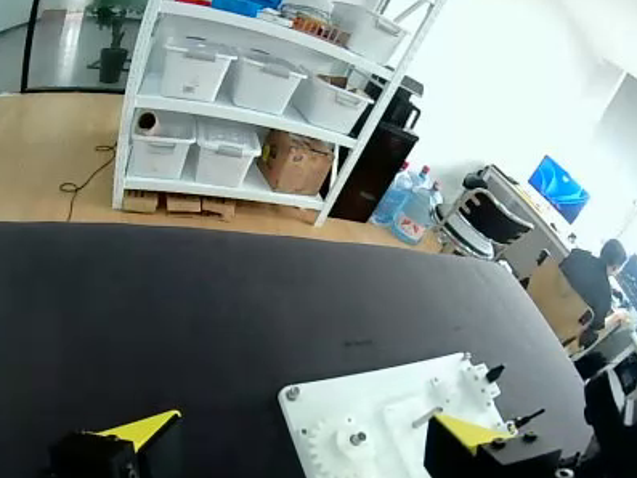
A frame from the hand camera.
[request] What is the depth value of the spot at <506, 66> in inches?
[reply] 80.1 inches from the camera.
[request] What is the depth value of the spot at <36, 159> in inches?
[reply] 50.5 inches from the camera.
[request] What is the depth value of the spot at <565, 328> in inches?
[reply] 60.3 inches from the camera.
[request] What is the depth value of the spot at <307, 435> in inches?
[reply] 9.9 inches from the camera.
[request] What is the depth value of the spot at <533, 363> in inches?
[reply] 21.2 inches from the camera.
